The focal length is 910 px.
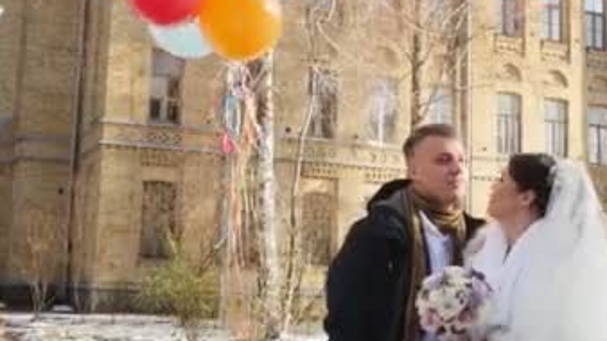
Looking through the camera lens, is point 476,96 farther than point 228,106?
Yes

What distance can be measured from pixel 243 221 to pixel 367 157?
7580 millimetres

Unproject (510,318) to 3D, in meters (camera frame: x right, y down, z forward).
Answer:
(0.71, 0.50, 3.13)

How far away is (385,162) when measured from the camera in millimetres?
26217

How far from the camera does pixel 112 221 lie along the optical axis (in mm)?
23764

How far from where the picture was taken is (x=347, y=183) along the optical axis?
25.7 metres

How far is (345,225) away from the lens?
25749 millimetres

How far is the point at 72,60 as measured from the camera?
27.2 metres

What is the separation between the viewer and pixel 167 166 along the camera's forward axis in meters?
24.6

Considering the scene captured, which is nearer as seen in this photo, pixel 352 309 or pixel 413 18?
pixel 352 309

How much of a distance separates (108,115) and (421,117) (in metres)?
9.89

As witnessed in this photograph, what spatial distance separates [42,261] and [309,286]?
756 centimetres

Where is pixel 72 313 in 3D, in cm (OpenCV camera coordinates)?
(-586, 362, 2331)

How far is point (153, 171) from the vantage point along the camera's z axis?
24.4 metres

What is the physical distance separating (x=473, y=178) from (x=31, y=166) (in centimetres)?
1291

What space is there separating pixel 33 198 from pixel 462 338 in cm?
2432

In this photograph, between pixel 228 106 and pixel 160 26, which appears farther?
pixel 228 106

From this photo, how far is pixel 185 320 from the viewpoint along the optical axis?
1499cm

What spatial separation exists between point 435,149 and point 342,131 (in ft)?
74.4

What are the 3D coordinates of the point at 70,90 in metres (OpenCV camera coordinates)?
(-6.89, -2.37, 26.99)

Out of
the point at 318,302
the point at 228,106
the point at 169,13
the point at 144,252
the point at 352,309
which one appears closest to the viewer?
the point at 352,309

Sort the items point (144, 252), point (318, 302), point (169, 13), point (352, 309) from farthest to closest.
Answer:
point (144, 252)
point (318, 302)
point (169, 13)
point (352, 309)

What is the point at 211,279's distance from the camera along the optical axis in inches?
619
